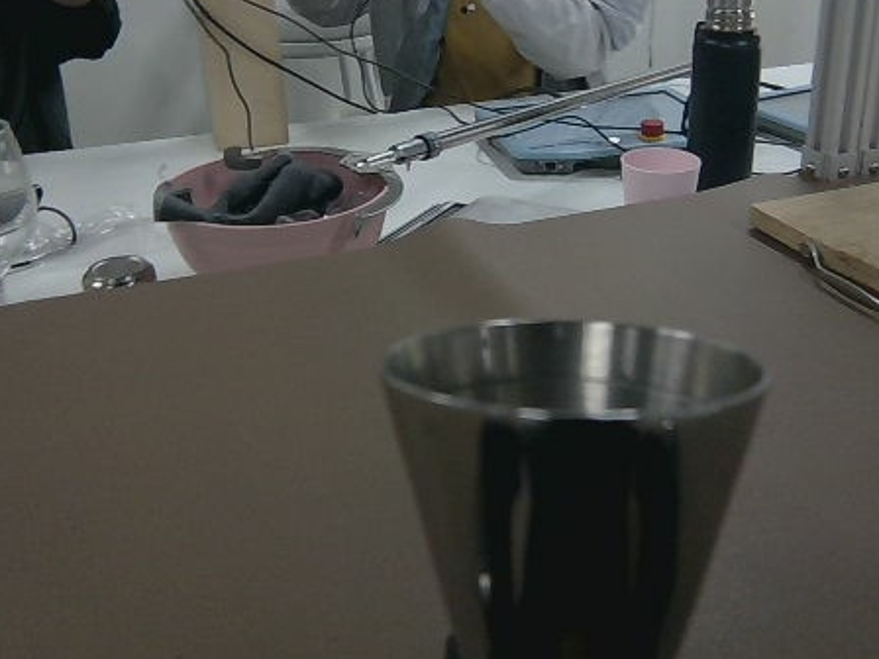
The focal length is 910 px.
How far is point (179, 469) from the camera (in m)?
0.419
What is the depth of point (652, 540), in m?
0.173
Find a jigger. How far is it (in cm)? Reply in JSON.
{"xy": [571, 450], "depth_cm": 16.6}
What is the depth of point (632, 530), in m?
0.170
